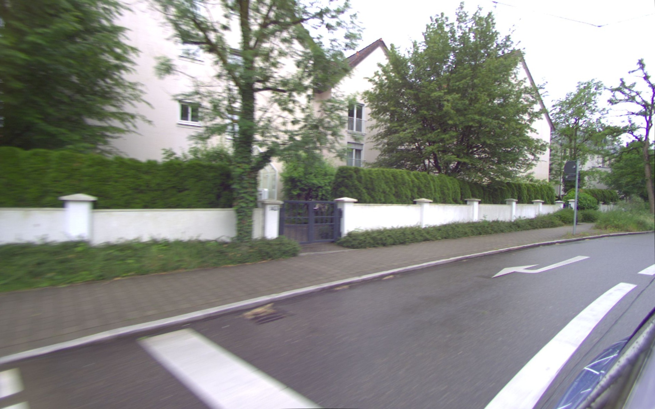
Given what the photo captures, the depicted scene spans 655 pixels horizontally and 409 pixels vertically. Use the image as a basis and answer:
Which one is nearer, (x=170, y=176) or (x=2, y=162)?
(x=2, y=162)

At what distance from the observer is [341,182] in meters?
11.0

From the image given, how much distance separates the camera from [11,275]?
5.25 meters

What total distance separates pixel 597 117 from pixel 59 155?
45695mm

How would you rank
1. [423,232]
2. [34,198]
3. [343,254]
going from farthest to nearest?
[423,232] > [343,254] > [34,198]

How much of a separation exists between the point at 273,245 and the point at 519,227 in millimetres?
13311

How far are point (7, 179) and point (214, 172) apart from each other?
3.70 meters

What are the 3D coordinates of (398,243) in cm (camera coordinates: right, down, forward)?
(229, 127, 1033)

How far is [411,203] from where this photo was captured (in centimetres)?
1225

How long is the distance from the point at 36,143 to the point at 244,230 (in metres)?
4.78

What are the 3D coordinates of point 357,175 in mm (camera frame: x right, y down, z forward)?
(1129, -787, 11176)

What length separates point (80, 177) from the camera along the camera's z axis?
6648 mm

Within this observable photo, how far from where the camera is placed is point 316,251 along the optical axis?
879cm

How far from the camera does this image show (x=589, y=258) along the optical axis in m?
9.07

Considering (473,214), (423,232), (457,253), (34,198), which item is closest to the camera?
(34,198)

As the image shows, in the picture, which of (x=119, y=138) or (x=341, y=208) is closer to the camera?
(x=341, y=208)

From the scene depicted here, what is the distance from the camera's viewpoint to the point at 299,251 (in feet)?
26.8

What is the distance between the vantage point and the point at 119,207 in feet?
22.9

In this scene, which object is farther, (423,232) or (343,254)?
(423,232)

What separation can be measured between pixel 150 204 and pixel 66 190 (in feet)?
4.91

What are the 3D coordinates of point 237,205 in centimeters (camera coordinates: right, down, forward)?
(-192, 10, 763)

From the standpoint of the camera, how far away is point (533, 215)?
19.4 metres

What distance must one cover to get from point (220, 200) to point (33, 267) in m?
3.67
